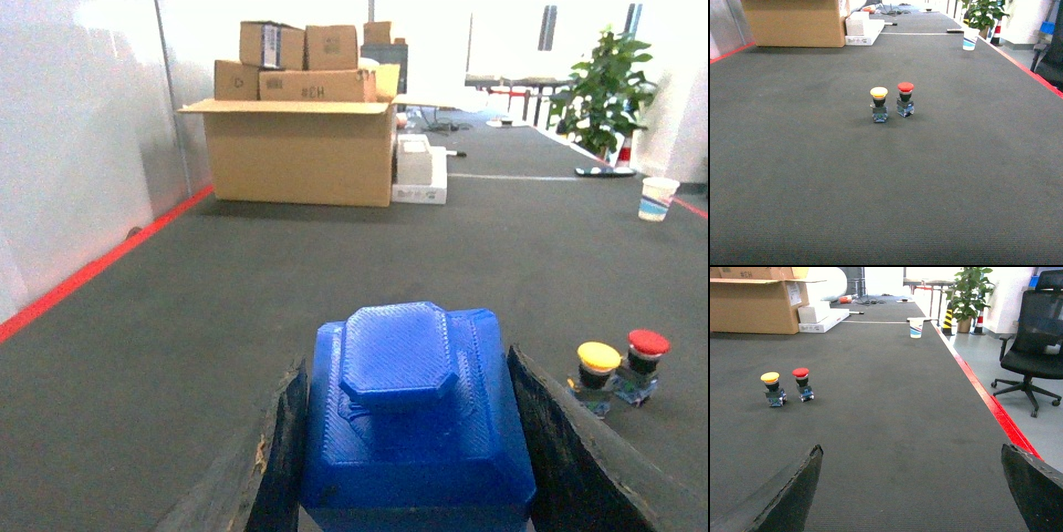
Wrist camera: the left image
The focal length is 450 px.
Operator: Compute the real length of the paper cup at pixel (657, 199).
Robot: close to 10.1 centimeters
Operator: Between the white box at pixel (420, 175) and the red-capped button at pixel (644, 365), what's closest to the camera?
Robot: It looks like the red-capped button is nearer.
